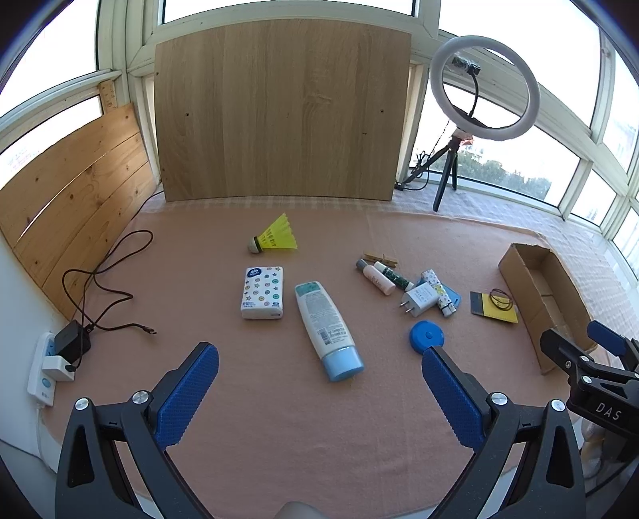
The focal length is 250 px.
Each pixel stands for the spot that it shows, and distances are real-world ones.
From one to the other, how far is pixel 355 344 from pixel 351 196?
370mm

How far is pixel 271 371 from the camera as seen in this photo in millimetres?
278

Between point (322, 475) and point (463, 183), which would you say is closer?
point (322, 475)

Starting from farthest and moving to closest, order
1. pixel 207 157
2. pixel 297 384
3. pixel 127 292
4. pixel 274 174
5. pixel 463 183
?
pixel 463 183, pixel 274 174, pixel 207 157, pixel 127 292, pixel 297 384

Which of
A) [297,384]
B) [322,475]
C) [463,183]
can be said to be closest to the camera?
[322,475]

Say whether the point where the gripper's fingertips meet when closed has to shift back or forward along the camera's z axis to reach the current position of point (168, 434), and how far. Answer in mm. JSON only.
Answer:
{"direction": "back", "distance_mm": 76}

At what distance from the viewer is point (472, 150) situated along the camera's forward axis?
73.4 cm

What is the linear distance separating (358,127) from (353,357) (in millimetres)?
463

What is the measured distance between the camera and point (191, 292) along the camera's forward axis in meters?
0.332

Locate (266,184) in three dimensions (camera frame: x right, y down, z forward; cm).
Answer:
(-11.7, -18.9, 50.1)

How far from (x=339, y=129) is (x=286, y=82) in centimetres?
15.5

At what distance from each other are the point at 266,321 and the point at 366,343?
0.446 ft

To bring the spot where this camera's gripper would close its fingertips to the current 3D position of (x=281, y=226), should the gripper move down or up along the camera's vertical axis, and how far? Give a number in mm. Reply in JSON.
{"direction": "up", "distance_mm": 106}

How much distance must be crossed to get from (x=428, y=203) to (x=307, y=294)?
413 mm

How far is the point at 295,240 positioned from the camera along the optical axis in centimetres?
42.4

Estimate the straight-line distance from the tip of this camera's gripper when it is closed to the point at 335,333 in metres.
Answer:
0.175

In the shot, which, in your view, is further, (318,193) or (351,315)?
(318,193)

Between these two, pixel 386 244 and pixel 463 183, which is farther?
pixel 463 183

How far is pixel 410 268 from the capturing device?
0.396m

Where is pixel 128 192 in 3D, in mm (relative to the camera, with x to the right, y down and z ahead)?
(-492, -204, 461)

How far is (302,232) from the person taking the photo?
440 mm

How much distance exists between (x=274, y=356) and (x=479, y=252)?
442mm

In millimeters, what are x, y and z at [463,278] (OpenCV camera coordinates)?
(254, 11, 385)

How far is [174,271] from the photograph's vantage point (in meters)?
0.353

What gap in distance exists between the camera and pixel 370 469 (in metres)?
0.201

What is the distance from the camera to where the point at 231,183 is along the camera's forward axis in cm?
47.5

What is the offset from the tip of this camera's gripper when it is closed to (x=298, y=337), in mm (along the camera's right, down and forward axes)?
(-28, 50, 182)
